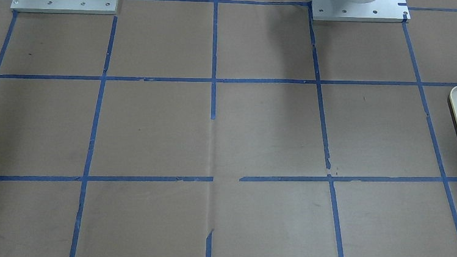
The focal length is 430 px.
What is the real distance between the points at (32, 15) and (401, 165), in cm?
92.8
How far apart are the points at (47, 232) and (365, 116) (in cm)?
68.3
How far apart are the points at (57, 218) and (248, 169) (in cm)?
37.5
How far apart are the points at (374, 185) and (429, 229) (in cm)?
13.0
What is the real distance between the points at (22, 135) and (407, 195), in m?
0.80
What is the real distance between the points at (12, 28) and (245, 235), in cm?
74.1
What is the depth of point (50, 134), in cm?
88.2
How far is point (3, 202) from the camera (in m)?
0.81
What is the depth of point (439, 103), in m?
0.97
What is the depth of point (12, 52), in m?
0.98
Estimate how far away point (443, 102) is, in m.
0.97
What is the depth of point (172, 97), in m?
0.94
